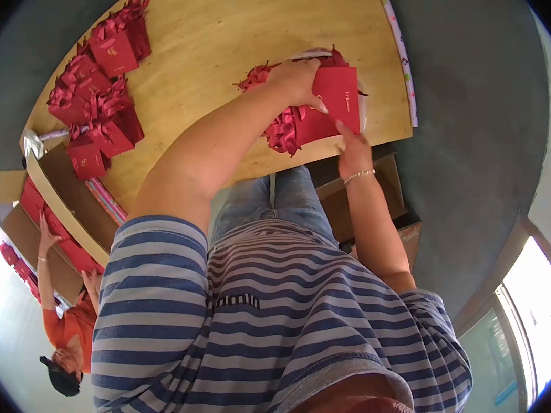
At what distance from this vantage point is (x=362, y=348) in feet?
0.41

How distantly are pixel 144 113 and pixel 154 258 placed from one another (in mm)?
651

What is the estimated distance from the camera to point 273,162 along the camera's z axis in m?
0.69

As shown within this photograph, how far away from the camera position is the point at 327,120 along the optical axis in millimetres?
393

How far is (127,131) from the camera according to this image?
51.6 centimetres

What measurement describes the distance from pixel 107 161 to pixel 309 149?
771mm

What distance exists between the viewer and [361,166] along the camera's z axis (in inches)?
13.21

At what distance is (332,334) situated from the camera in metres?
0.14

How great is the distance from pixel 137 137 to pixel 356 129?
0.65 meters

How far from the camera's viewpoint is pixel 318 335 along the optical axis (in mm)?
141

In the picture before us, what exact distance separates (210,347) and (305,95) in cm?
36.6

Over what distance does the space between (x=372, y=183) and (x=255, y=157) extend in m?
0.43

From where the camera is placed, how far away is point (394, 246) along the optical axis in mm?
324

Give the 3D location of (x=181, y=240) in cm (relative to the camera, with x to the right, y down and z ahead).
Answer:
(-7.6, 2.7, 15.9)

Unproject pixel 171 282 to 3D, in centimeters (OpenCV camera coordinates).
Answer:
(-7.5, 5.4, 13.3)

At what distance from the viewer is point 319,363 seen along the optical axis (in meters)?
0.12

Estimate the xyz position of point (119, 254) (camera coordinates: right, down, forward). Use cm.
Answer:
(-12.5, 3.8, 13.3)

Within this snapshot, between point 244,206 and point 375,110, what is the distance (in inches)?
20.45
